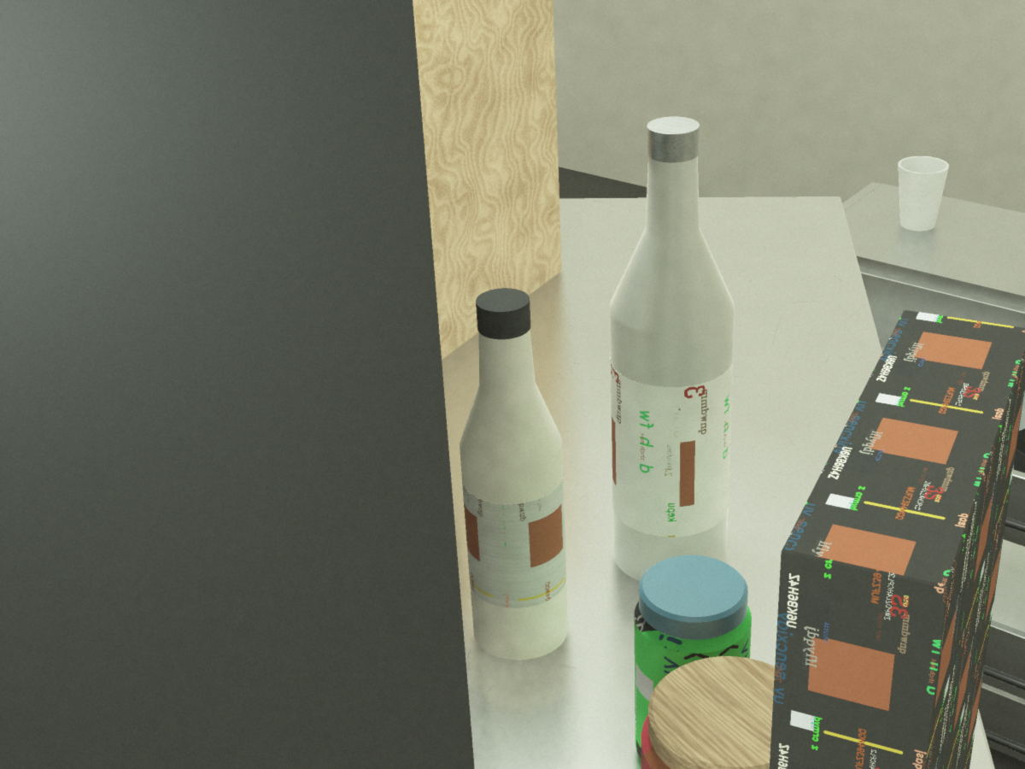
**Question:** Depth to the bottle seen at [513, 491], please. I need it in millimeters. Roughly is fine.
**Answer:** About 825 millimeters

**Question:** Depth to the point at [934, 675], please. I need it in millimeters. Roughly is fine.
**Answer:** About 486 millimeters

**Question:** Depth to the point at [171, 290], please. I need it in millimeters. Roughly is fine.
**Answer:** About 446 millimeters

